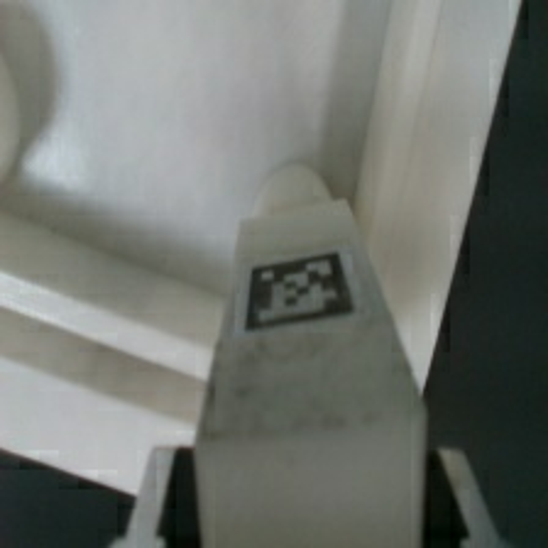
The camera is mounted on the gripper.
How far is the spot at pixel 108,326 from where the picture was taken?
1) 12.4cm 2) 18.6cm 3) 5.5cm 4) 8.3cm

1)

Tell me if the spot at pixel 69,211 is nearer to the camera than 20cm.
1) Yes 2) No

1)

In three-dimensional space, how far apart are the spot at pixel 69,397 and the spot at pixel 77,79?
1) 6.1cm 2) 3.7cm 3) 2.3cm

1)

